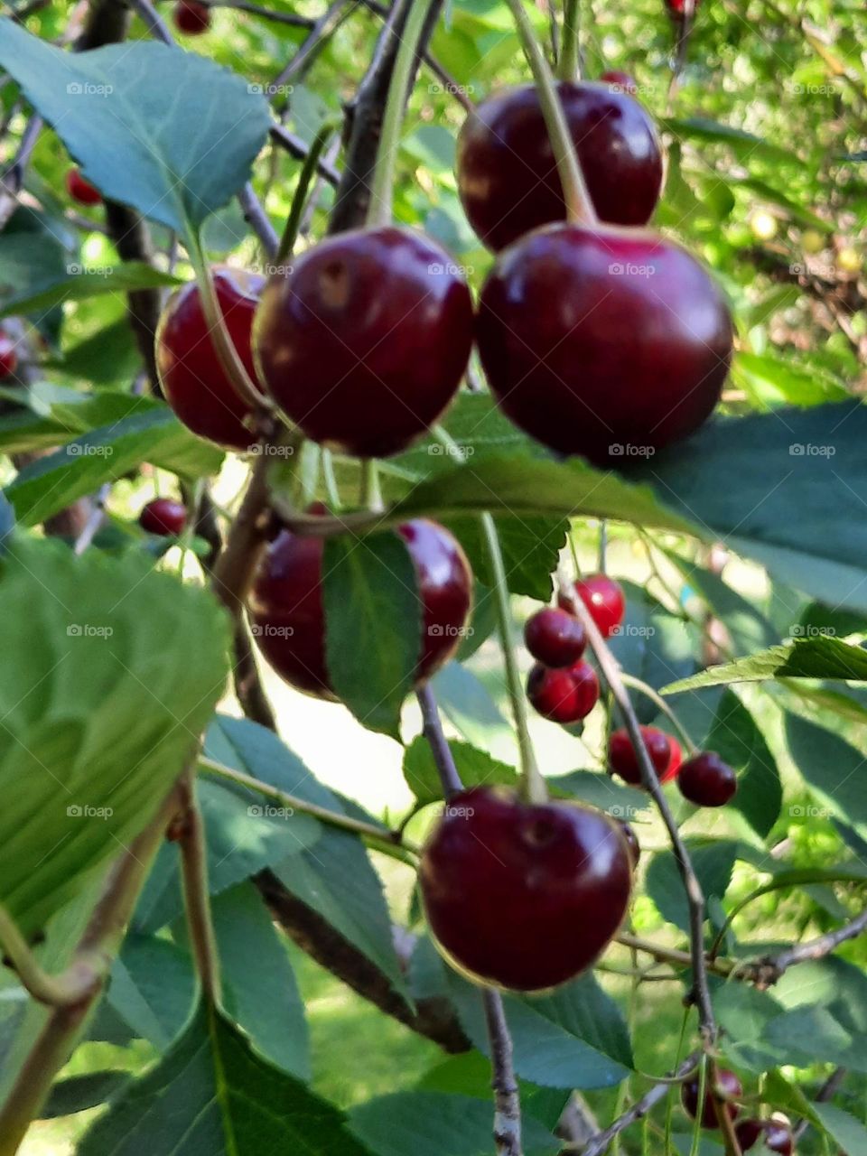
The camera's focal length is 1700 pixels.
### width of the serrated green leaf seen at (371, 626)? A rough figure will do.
1 cm

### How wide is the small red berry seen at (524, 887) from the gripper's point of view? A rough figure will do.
2 cm

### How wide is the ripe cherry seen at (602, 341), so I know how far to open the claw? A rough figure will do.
2 cm

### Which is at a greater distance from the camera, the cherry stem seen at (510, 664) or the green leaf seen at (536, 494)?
the cherry stem

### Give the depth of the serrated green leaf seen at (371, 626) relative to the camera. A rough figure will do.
16 cm

